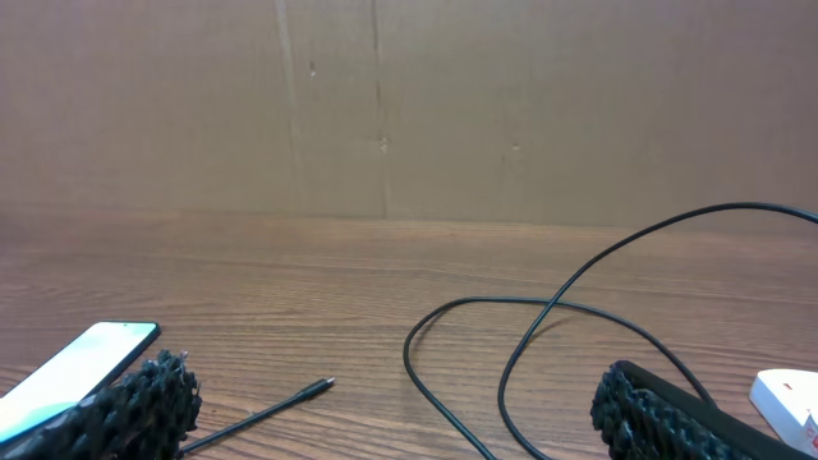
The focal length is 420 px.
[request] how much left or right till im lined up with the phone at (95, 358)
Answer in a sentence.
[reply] For the fingers to line up with the phone at (95, 358), the hand should shift 28.7 cm left.
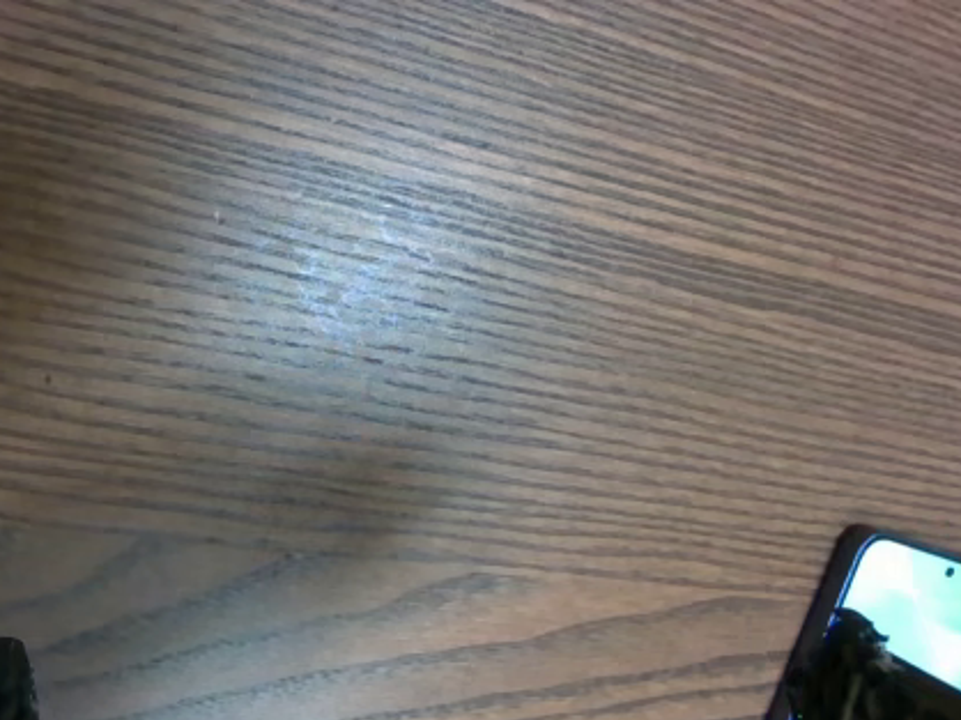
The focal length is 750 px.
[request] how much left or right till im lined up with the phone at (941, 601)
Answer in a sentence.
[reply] For the fingers to line up with the phone at (941, 601), the hand should shift 17.0 cm right.
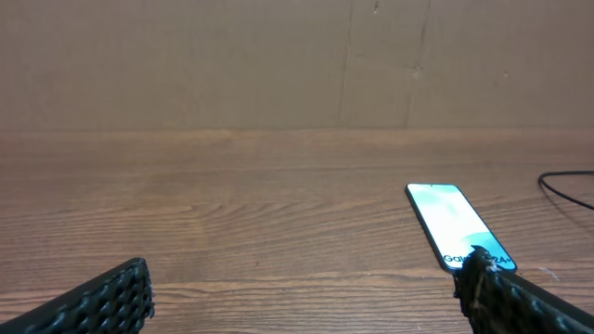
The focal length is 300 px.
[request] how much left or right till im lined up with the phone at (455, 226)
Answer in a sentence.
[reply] For the fingers to line up with the phone at (455, 226), the hand should shift 18.9 cm right.
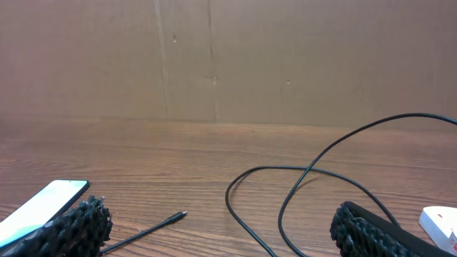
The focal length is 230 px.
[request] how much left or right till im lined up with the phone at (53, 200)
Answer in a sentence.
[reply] For the fingers to line up with the phone at (53, 200), the hand should shift 28.7 cm left.
